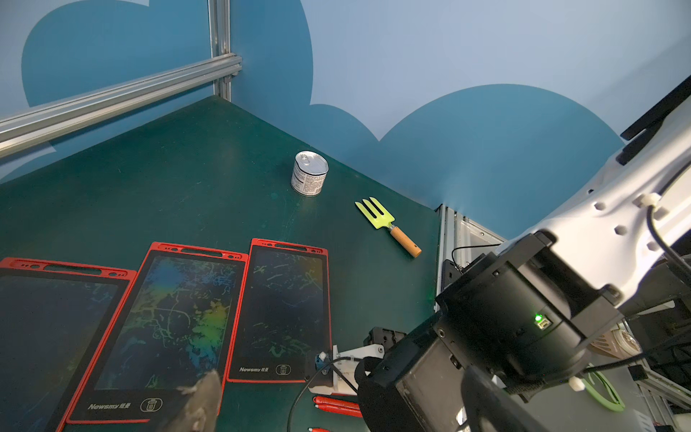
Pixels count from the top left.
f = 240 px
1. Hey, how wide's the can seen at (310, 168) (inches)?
2.7 inches
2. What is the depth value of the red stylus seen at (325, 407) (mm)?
321 millimetres
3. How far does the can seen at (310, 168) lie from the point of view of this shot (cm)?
51.2 centimetres
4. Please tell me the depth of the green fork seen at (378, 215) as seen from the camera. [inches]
22.7 inches
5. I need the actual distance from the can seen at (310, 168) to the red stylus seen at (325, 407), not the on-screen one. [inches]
15.6 inches
